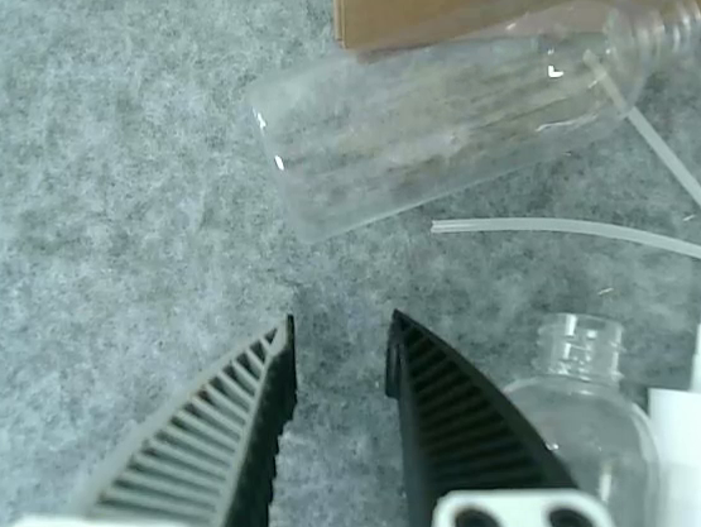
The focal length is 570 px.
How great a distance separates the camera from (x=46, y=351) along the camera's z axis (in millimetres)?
175

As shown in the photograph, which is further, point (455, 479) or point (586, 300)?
point (586, 300)

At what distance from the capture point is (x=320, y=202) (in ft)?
0.569

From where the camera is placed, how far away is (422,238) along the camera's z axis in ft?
0.567

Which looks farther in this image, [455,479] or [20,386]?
[20,386]

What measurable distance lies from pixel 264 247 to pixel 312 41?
0.071 metres

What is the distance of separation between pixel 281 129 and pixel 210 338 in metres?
0.067

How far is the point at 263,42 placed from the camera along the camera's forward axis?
0.191 m

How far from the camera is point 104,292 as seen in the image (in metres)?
0.177

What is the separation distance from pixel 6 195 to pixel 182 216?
0.192 ft

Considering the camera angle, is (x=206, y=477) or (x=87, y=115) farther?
(x=87, y=115)

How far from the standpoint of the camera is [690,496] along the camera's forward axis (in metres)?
0.137

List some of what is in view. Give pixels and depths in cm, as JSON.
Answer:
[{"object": "bare bottle", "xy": [460, 102], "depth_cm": 16.7}]

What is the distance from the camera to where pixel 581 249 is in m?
0.169

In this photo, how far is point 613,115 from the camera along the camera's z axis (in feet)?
0.548

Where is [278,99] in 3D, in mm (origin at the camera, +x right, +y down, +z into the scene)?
(-22, -51, 178)

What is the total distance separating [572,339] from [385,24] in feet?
0.364

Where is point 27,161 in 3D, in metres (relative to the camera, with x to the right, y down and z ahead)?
(-0.105, -0.033, 0.188)
